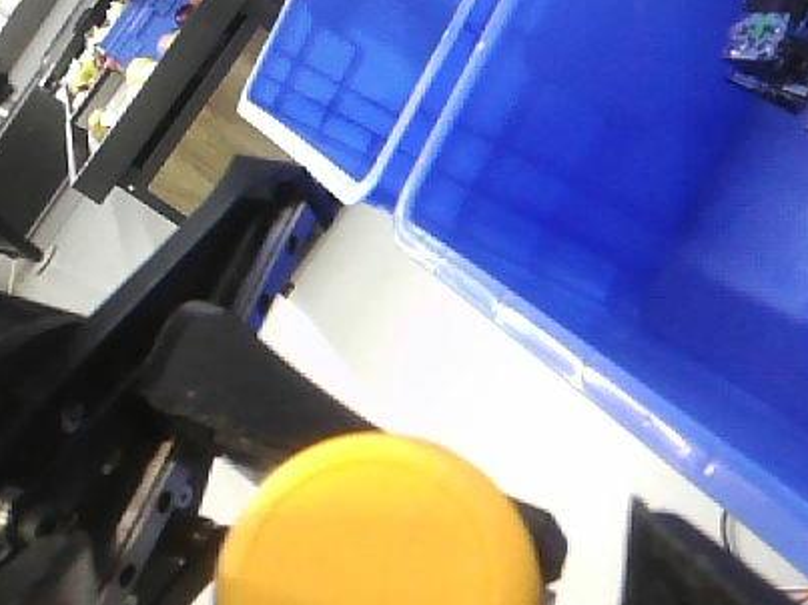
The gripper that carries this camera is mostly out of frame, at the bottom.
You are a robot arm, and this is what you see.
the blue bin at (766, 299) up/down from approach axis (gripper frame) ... 9.1 cm down.
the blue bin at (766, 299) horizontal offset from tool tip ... 20.7 cm right.
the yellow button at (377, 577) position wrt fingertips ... 0.1 cm right, 0.6 cm up, 0.4 cm back.
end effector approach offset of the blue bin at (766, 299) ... 37.2 cm.
